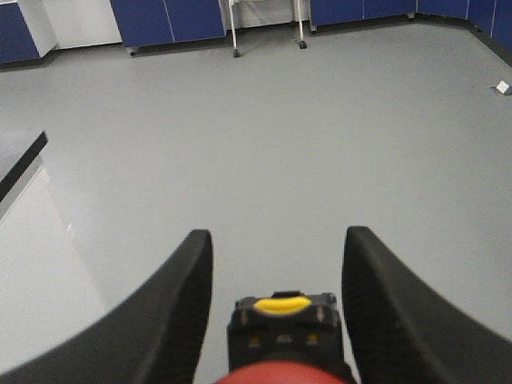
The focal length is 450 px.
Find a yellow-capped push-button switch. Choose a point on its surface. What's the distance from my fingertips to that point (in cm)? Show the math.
Where the fingertips would meet: pixel (280, 258), depth ≈ 12.0 cm
Yellow-capped push-button switch: pixel (270, 306), depth ≈ 12.8 cm
Ahead = object depth - fingertip depth = 12.8 - 12.0 = 0.8 cm
Right of the fingertips ≈ -0.3 cm
Down from the fingertips ≈ 1.5 cm
Straight-line distance = sqrt(ahead^2 + right^2 + down^2) = sqrt(0.8^2 + (-0.3)^2 + 1.5^2) = 1.7 cm
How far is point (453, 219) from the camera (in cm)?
158.0
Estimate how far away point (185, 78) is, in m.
2.960
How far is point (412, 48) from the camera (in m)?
2.926
